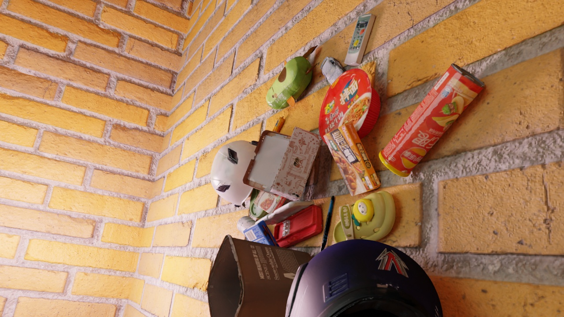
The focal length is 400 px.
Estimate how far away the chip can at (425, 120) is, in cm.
74.6
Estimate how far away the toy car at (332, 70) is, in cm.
111.2
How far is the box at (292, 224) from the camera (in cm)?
106.8
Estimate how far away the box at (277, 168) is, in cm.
110.8
